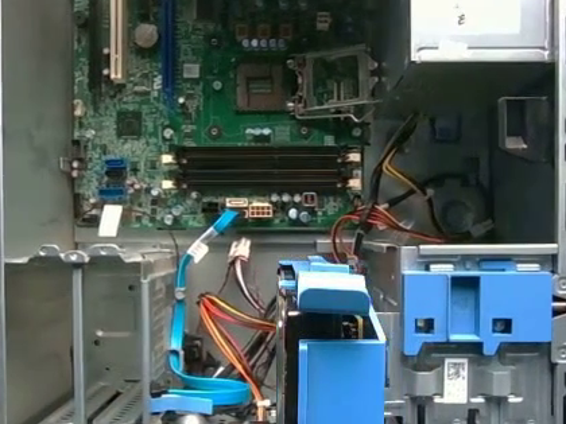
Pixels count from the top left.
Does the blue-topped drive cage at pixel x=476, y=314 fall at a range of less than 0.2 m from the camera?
no
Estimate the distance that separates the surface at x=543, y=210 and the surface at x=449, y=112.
approximately 0.141 m
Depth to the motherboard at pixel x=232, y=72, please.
approximately 0.447 m
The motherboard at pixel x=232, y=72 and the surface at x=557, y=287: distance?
approximately 0.295 m
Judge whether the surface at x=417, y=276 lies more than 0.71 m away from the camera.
no
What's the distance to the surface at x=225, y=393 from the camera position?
approximately 0.289 m
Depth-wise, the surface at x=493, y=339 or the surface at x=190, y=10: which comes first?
the surface at x=493, y=339
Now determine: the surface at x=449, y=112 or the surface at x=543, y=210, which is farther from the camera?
the surface at x=449, y=112
